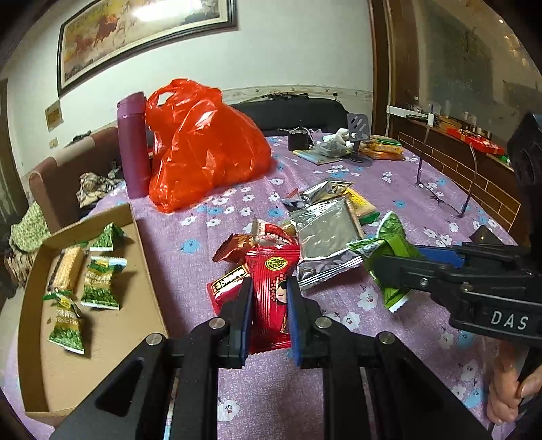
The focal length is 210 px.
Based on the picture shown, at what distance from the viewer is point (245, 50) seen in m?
1.194

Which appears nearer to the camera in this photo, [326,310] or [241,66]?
[326,310]

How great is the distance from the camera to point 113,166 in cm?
127.2

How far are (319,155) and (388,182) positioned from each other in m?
0.190

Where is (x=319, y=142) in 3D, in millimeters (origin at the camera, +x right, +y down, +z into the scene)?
(147, -257, 579)

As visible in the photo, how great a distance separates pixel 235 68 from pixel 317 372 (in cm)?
182.5

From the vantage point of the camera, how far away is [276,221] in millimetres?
287

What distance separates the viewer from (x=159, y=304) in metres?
0.183

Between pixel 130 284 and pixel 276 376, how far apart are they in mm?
186

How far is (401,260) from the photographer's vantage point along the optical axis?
0.353ft

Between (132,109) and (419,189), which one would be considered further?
(419,189)

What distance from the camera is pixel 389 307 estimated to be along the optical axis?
0.116 meters

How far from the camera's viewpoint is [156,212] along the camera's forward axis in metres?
0.320

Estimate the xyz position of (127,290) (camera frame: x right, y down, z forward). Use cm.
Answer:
(-16.1, 7.1, 18.7)

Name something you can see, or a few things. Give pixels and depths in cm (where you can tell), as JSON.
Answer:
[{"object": "open brown cardboard box", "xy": [149, 270]}, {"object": "bench", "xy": [282, 400], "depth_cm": 11.1}]

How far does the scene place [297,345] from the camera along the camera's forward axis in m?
0.071

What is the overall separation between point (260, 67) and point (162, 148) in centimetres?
144.0

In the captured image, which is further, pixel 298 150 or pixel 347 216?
pixel 298 150
